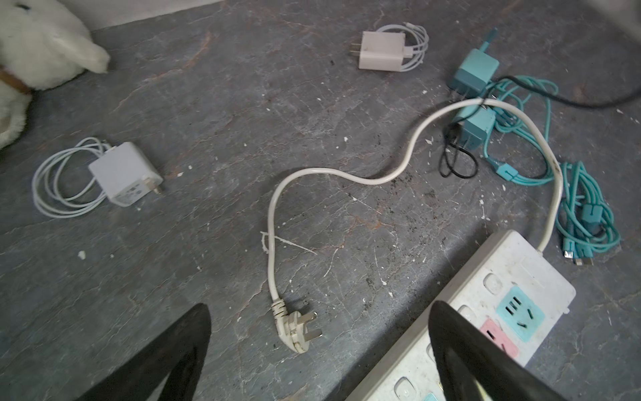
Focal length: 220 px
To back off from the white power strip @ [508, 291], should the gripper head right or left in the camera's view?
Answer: Left.
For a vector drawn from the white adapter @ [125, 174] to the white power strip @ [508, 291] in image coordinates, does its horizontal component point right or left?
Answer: Right.
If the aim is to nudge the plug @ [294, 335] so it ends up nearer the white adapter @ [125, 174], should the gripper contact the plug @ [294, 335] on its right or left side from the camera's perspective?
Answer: Right.
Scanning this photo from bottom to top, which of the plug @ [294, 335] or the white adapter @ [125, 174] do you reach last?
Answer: The white adapter.
